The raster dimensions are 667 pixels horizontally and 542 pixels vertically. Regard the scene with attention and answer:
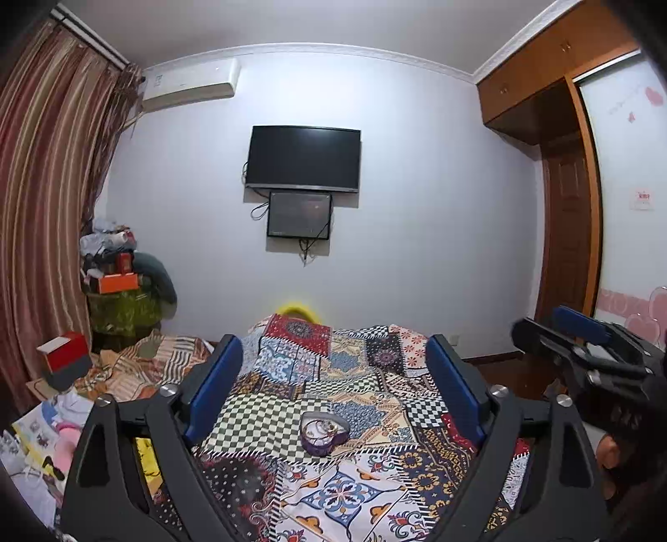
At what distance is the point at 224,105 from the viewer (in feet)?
4.881

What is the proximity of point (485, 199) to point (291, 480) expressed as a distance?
207.3 cm

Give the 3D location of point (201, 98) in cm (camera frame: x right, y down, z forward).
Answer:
(-102.4, -131.5, 146.2)

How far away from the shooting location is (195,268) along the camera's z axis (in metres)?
1.608

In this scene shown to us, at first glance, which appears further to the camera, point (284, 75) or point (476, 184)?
point (476, 184)

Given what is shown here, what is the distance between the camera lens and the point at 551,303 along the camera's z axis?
1582 millimetres

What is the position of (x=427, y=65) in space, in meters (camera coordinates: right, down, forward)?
(0.778, -1.696, 1.529)

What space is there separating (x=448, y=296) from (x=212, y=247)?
5.654 ft

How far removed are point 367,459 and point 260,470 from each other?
0.590 ft

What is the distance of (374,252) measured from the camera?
1691mm

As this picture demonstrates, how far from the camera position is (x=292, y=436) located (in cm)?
42.3

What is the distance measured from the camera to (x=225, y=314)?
1666 millimetres

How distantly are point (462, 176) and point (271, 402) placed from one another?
189.0cm

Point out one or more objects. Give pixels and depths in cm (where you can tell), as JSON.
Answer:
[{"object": "patchwork bedspread", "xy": [342, 496]}, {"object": "red box", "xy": [63, 359]}, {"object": "purple heart-shaped jewelry box", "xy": [323, 434], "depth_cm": 41.7}, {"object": "patchwork cushion", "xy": [300, 334], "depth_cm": 95.4}, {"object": "TV", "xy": [302, 159], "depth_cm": 151.7}]

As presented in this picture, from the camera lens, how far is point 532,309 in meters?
1.818

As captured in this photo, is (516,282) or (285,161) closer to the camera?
(285,161)

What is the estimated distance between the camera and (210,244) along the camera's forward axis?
5.247 feet
